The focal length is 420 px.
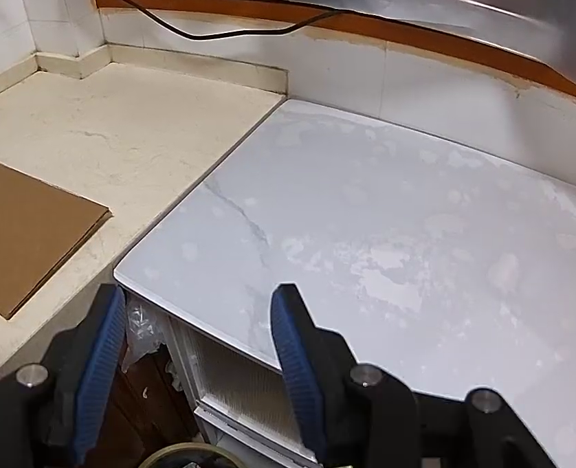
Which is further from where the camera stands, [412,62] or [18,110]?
[18,110]

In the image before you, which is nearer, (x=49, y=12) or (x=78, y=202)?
(x=78, y=202)

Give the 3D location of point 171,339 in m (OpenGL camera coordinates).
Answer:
(-0.134, -0.128, -0.481)

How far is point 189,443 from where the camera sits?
73.2cm

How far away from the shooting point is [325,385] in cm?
8.5

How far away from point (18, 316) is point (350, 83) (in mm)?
505

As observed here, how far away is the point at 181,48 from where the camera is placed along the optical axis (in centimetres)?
65.1

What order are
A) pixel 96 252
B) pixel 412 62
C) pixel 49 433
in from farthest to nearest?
pixel 412 62
pixel 96 252
pixel 49 433

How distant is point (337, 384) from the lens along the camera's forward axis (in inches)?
3.36

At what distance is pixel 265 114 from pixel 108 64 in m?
0.384

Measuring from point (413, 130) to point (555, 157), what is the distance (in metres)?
0.214

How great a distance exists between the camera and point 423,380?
0.319 meters

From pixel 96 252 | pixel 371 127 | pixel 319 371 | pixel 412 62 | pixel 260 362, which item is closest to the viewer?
pixel 319 371

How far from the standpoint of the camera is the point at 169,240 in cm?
41.6

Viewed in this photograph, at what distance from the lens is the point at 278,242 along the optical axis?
41.8 cm

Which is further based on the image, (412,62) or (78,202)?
(412,62)

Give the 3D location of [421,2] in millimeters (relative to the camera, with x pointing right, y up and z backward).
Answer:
(156, 239, -391)

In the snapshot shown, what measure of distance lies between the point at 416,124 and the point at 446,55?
11.1 cm

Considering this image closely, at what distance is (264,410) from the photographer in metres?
0.532

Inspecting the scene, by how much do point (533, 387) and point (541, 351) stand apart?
40 millimetres

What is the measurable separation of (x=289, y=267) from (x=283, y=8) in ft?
1.196

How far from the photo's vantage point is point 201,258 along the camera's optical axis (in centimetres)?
40.2

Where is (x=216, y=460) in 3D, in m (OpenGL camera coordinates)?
(-0.121, -0.466, -0.765)
